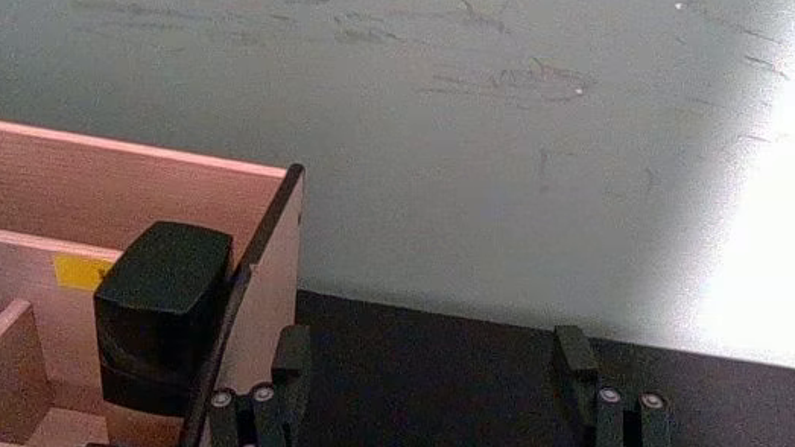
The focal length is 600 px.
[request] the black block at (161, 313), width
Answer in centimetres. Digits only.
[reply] 3.4
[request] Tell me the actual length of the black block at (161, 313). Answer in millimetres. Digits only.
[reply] 53
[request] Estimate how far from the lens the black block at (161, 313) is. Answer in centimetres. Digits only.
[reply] 15.3
